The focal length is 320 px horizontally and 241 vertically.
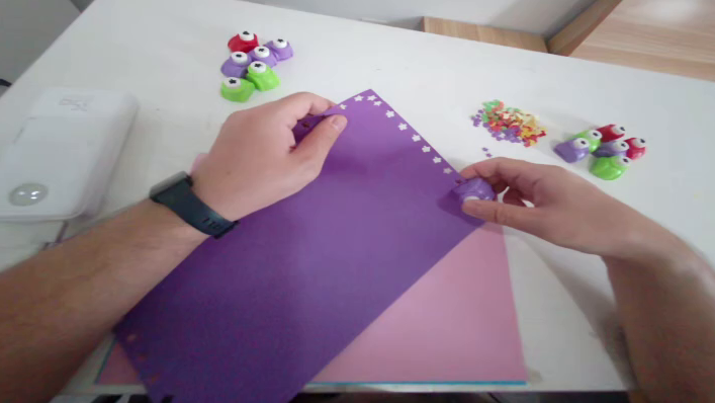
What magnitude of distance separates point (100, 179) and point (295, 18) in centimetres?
33.8

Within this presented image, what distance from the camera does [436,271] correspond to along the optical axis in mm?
303

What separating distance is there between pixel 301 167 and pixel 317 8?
86.6 centimetres

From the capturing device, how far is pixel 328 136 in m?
0.241

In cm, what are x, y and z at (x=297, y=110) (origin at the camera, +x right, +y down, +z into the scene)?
(-4.4, -8.6, 21.6)

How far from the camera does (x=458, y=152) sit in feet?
1.122

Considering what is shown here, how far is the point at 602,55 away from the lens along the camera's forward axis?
732 mm

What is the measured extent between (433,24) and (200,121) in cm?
82.8

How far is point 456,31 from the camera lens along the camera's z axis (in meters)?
0.789

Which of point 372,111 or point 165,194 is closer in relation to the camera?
point 165,194

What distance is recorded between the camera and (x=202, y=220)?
0.206m

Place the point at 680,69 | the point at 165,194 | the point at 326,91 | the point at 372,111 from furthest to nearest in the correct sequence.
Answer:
the point at 680,69 > the point at 326,91 > the point at 372,111 > the point at 165,194

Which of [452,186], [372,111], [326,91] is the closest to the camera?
[372,111]

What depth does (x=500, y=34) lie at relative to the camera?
0.799m

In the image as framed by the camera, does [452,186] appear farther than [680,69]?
No

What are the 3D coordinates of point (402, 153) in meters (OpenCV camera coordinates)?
(0.040, -0.056, 0.276)

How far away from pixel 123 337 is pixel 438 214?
26.4cm

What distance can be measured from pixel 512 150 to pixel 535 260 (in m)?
0.154

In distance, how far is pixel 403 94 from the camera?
0.355 metres

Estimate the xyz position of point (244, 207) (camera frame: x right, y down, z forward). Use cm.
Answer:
(-7.4, 0.4, 21.7)

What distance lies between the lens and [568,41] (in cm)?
74.8

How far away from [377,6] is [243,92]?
2.478 feet
